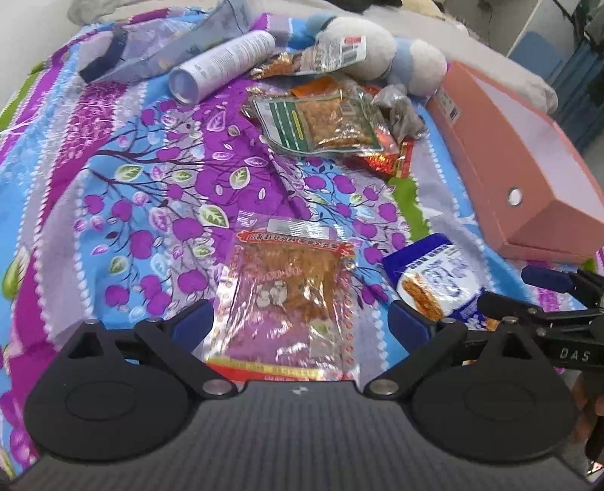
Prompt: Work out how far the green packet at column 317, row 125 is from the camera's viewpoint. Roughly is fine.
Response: By my estimate, the green packet at column 317, row 125 is 311mm from the camera.

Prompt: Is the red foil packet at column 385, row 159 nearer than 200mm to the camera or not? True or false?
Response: false

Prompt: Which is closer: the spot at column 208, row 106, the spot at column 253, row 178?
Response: Of the spot at column 208, row 106 and the spot at column 253, row 178, the one in front from the camera's view is the spot at column 253, row 178.

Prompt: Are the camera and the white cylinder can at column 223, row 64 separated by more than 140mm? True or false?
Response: true

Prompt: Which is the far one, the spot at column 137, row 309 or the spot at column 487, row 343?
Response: Checking the spot at column 137, row 309 against the spot at column 487, row 343, the farther from the camera turns out to be the spot at column 137, row 309.

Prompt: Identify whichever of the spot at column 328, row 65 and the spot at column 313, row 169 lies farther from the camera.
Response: From the camera's viewpoint, the farther of the spot at column 328, row 65 and the spot at column 313, row 169 is the spot at column 328, row 65.

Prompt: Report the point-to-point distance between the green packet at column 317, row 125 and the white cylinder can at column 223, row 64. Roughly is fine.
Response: The green packet at column 317, row 125 and the white cylinder can at column 223, row 64 are 156mm apart.

